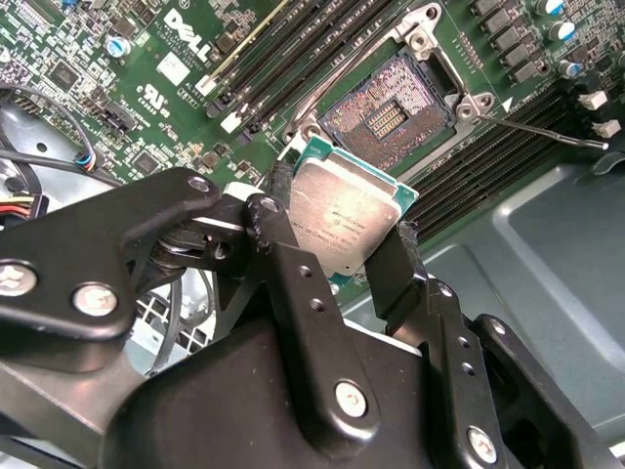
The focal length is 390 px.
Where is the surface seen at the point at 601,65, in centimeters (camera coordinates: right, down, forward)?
(15.3, -8.8, 20.2)

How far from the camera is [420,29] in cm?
18.8

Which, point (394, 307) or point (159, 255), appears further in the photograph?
point (394, 307)

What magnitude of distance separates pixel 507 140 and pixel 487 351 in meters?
0.155

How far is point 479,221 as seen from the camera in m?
0.246

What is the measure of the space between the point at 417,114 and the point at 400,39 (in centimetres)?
4.0

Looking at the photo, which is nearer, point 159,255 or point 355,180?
point 159,255

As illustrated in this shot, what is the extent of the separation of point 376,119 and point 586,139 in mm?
120

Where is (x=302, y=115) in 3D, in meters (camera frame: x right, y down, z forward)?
(-0.005, -0.064, 0.211)

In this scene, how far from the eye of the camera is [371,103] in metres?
0.208

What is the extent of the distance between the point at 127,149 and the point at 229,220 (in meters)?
0.143

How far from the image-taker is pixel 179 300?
0.210m

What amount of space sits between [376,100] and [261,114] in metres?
0.063

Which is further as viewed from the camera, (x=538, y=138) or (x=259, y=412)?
(x=538, y=138)

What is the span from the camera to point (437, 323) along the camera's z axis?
10.2cm

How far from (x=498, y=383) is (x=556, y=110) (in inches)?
6.89

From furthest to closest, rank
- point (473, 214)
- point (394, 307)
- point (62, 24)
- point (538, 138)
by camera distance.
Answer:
1. point (473, 214)
2. point (538, 138)
3. point (62, 24)
4. point (394, 307)

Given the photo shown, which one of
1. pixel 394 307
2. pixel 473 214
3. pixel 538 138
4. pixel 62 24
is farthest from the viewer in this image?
pixel 473 214

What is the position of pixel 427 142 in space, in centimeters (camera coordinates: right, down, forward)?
(6.6, -5.1, 22.0)

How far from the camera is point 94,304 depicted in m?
0.062

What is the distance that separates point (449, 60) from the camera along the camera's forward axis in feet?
0.653

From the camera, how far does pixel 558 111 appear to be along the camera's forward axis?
0.213 metres

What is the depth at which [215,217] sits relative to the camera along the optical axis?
0.361 feet
